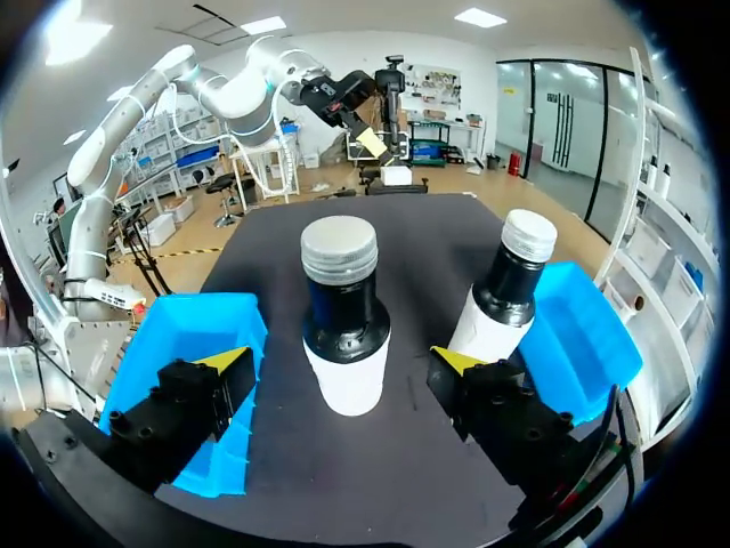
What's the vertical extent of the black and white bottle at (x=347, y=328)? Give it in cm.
Its top is 19.6 cm up.
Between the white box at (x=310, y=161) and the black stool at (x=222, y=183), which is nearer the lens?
The black stool, it seems.
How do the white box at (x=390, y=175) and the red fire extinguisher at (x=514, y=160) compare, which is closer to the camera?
Closer: the white box
